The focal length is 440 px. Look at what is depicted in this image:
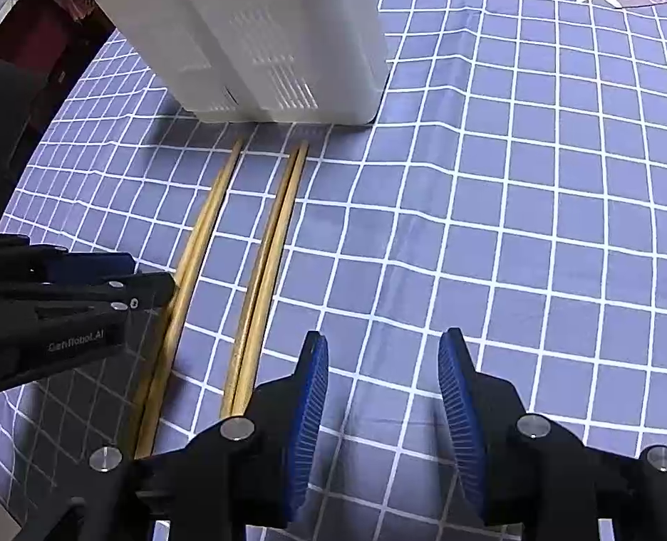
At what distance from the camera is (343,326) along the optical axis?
0.675ft

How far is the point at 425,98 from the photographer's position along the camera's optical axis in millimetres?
238

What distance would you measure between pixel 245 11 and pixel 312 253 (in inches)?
4.91

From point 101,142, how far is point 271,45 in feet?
0.71

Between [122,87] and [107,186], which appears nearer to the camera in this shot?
[107,186]

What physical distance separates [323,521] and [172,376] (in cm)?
11.0

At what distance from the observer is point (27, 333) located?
0.379 feet

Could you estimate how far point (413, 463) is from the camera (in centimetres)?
17.5

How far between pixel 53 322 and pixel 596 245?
0.746 ft

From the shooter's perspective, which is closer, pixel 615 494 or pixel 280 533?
pixel 615 494

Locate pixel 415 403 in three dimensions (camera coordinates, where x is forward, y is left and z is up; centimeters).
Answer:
(18.4, -3.5, -5.9)

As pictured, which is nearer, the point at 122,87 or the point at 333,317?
the point at 333,317

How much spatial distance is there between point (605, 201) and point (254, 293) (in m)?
0.18

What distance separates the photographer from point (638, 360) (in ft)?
0.52

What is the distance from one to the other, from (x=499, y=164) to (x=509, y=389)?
151 millimetres

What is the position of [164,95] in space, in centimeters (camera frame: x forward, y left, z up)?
(31.9, 14.0, 13.9)

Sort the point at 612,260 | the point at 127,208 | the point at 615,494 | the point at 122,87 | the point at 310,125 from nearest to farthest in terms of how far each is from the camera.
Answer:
1. the point at 615,494
2. the point at 612,260
3. the point at 310,125
4. the point at 127,208
5. the point at 122,87

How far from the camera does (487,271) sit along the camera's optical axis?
0.19m

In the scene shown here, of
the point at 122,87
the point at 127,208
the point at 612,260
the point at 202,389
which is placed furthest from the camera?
the point at 122,87

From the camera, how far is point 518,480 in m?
0.07

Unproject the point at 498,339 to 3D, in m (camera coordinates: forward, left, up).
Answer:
(0.182, -0.072, -0.031)

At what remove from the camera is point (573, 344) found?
170 mm

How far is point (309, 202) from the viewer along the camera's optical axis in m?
0.24
